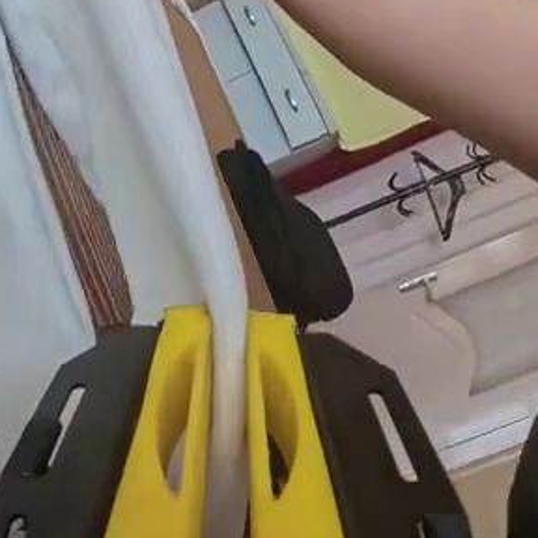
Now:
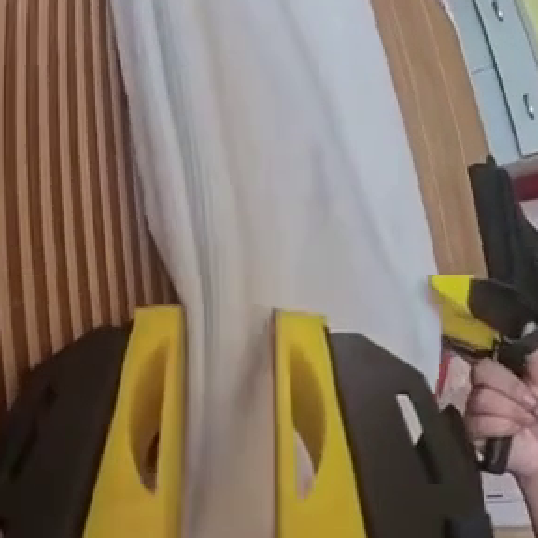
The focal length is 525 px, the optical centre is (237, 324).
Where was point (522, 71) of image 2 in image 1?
[280, 69]
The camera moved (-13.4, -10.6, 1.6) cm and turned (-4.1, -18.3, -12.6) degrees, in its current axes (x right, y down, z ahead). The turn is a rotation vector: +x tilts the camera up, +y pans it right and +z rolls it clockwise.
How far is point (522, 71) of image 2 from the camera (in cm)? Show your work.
Match in image 1: (280, 69)
Lens distortion: too large to triangulate
Depth: about 262.2 cm
